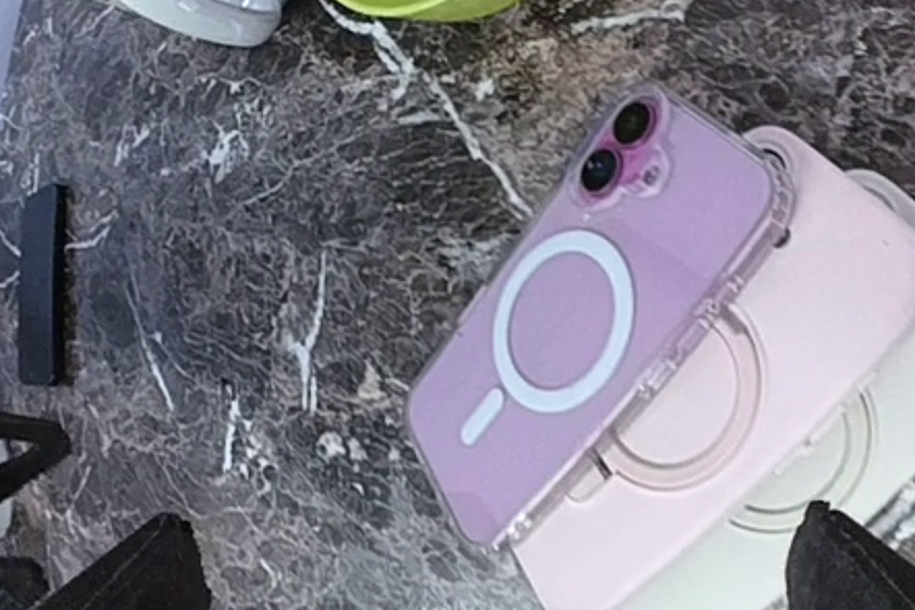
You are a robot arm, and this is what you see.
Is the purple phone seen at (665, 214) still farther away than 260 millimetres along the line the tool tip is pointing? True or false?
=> False
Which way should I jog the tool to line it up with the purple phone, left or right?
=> Right
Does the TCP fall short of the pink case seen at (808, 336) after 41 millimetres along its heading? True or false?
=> True
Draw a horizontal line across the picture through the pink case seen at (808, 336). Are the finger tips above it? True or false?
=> False
